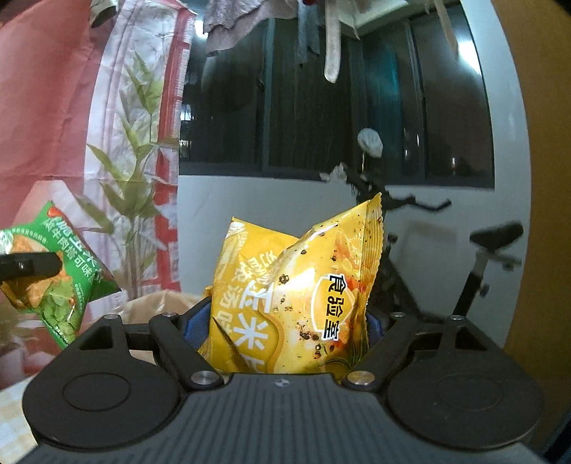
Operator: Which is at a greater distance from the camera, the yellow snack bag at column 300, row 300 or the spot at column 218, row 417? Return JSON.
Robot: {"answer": "yellow snack bag at column 300, row 300"}
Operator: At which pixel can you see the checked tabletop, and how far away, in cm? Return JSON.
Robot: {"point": null, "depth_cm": null}
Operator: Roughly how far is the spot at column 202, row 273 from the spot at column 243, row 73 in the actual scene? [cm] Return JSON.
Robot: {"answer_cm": 116.5}
